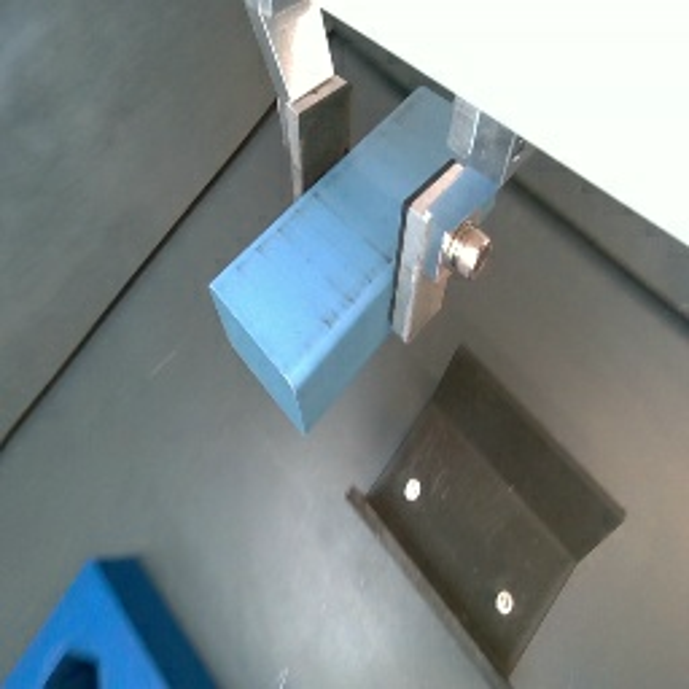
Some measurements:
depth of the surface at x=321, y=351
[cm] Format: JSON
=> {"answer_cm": 12.2}
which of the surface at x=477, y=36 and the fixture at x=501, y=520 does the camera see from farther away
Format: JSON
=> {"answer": "fixture at x=501, y=520"}
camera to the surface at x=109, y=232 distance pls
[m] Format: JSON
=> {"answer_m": 0.361}
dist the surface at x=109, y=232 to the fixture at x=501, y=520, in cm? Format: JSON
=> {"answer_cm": 35.5}
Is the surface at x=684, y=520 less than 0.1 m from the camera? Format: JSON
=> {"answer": false}
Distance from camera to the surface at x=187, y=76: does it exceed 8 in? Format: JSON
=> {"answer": true}
